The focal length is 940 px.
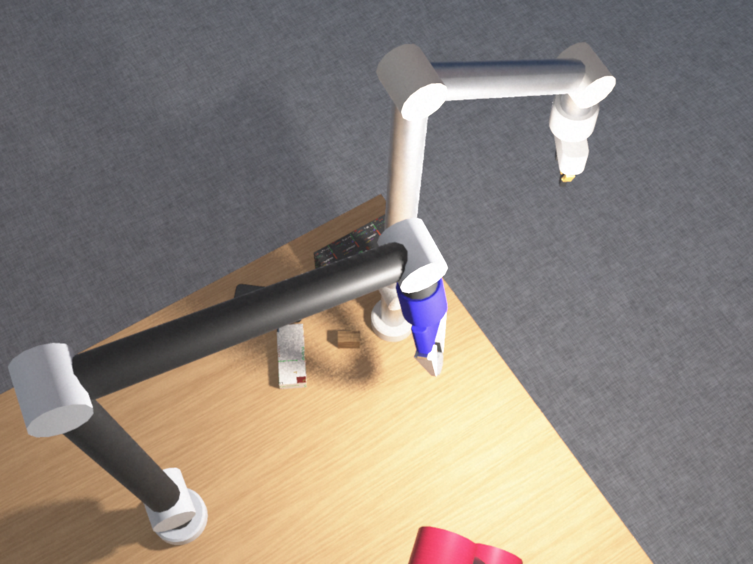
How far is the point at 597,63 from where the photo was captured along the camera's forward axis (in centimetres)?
136.6

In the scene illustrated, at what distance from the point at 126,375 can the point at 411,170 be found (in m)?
0.500

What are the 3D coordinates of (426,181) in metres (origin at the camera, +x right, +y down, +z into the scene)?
(0.164, -0.334, 3.093)

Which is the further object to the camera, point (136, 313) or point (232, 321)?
point (136, 313)

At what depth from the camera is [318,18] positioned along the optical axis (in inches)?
133.93

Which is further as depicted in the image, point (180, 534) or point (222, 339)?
point (180, 534)

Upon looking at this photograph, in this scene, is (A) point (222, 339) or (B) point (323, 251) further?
(B) point (323, 251)

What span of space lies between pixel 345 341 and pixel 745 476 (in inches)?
57.78

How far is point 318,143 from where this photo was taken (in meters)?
3.155

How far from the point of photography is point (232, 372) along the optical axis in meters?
1.805

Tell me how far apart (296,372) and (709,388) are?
4.993ft

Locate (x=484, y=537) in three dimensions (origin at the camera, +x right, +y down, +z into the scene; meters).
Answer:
(0.193, 0.455, 1.670)

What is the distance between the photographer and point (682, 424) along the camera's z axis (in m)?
2.727

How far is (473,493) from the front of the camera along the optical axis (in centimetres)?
170.6

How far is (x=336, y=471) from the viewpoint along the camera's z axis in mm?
1720

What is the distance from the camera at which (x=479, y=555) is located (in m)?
1.445

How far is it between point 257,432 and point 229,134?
5.379 ft
